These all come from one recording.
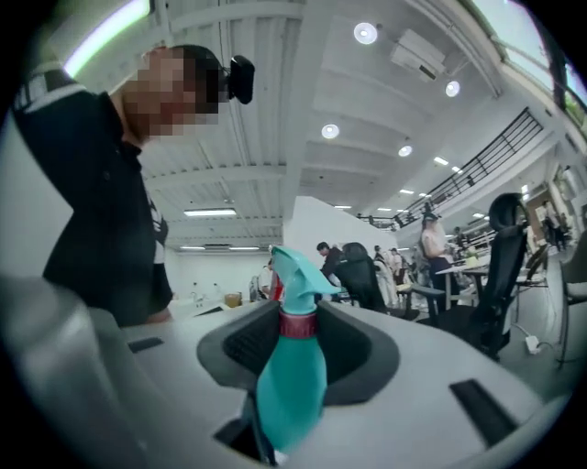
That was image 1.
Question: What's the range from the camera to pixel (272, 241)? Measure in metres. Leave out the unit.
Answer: 5.1

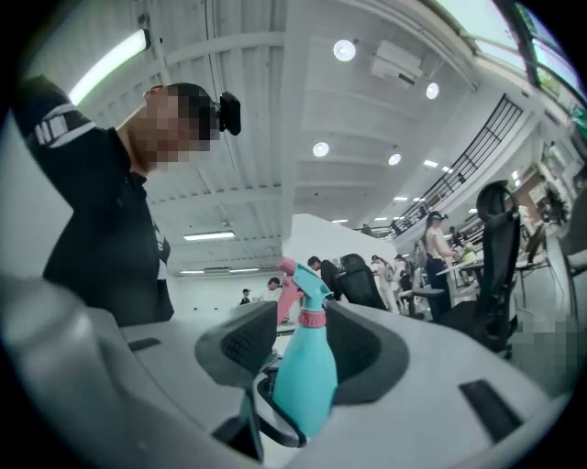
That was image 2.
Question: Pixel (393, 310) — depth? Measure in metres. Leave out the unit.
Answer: 2.0

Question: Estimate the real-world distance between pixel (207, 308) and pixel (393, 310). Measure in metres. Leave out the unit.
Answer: 5.4

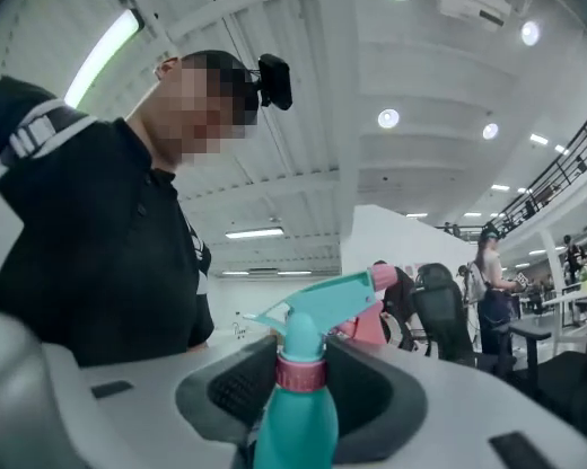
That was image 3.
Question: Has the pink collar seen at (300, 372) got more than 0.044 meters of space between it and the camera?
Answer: Yes

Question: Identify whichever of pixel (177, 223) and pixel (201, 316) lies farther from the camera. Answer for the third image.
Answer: pixel (201, 316)

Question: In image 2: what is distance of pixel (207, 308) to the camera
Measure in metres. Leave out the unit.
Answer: 4.0

